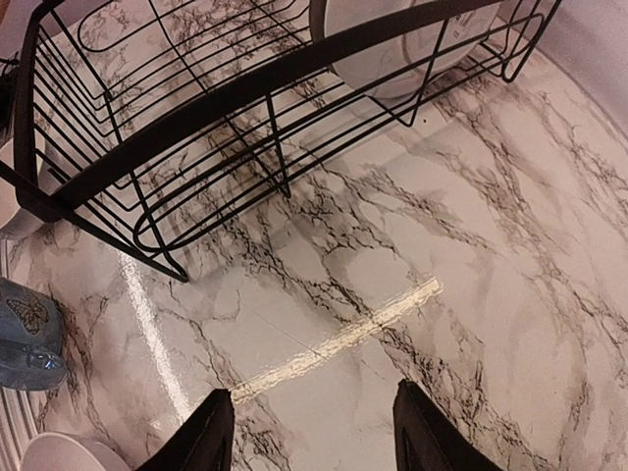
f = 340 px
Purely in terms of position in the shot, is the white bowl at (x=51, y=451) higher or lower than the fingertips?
Lower

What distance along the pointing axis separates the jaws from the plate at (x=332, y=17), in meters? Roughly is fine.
0.16

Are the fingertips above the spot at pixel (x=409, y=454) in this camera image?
Yes

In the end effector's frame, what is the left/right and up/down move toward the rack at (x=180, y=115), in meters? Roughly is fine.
0.05 left, 0.08 up

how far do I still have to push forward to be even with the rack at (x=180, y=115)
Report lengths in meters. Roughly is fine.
0.06

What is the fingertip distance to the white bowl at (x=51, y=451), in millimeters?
239

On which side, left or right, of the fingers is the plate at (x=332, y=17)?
right

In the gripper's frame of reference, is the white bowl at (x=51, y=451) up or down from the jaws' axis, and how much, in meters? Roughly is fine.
0.14 down

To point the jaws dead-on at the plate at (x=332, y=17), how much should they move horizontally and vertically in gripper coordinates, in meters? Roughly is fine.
0.01 right, 0.13 up

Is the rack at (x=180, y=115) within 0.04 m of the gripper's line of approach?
No

